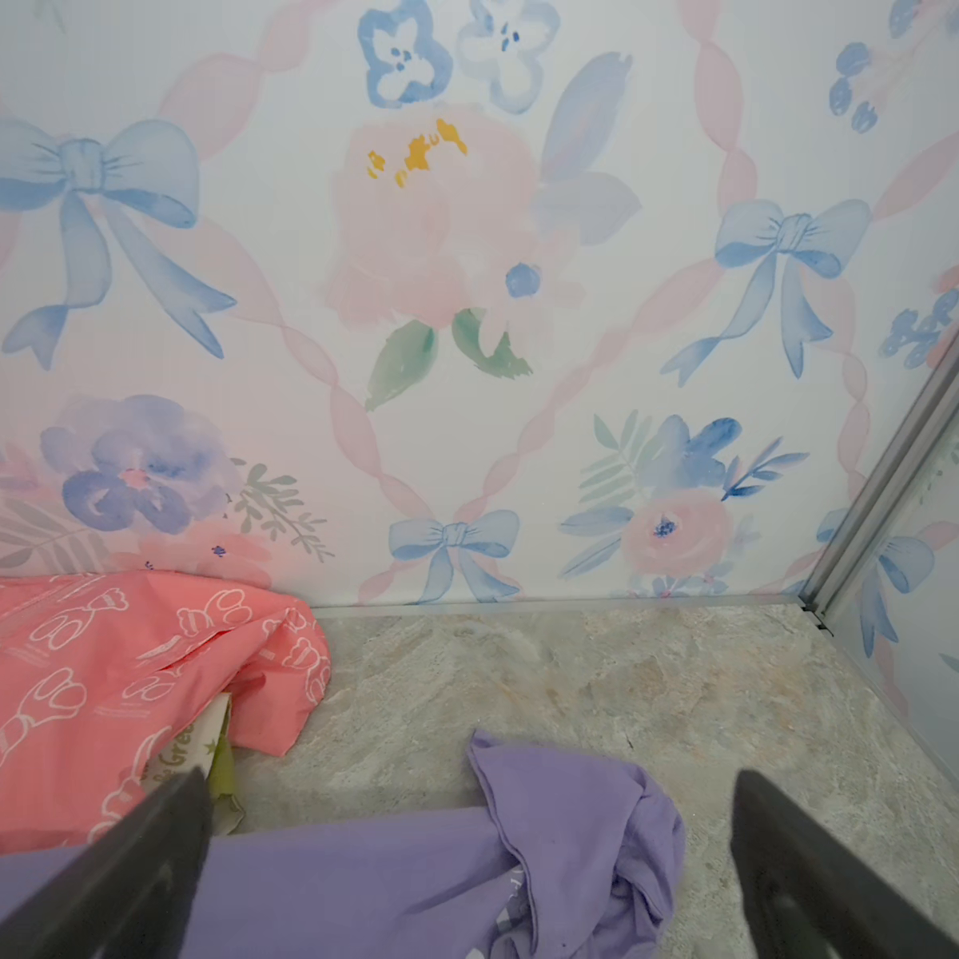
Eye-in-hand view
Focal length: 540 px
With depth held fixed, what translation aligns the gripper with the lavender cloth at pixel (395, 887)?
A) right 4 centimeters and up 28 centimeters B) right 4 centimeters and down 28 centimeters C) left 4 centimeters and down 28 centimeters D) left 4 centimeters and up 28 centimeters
C)

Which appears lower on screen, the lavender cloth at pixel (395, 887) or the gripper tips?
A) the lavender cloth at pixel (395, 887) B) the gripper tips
A)

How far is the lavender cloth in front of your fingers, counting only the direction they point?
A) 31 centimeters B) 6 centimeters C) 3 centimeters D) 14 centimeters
D)

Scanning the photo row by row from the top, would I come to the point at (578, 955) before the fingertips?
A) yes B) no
B)

